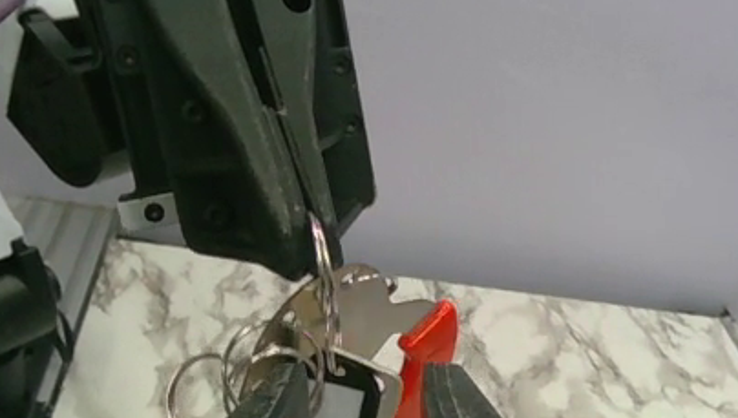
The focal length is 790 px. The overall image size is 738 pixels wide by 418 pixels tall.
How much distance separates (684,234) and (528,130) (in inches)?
9.74

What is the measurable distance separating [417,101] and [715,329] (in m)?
0.451

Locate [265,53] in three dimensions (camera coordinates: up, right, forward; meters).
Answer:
(0.038, -0.025, 0.203)

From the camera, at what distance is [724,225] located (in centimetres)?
91.6

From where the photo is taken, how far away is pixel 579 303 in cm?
89.7

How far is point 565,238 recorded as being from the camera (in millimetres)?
912

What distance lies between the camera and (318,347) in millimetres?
174

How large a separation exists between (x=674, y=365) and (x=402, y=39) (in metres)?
0.451

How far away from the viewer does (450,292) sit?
2.836 feet

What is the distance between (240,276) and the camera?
807 millimetres

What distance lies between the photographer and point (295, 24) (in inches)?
8.22

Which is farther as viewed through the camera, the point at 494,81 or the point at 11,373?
the point at 494,81

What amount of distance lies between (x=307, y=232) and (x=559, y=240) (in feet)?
2.560

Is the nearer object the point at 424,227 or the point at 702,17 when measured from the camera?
the point at 702,17

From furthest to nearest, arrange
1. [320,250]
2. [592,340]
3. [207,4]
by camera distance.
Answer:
[592,340]
[207,4]
[320,250]

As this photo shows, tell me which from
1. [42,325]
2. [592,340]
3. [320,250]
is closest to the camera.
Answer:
[320,250]

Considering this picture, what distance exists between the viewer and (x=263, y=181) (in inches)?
6.96

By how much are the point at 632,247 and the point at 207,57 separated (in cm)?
81.1

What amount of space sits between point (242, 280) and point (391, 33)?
28.4 centimetres

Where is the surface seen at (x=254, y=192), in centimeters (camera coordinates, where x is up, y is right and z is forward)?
(0.3, -2.5, 18.0)

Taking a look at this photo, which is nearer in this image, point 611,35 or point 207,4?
point 207,4

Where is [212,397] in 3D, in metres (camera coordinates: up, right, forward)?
(-0.159, -0.131, 0.662)

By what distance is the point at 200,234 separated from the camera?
230 mm
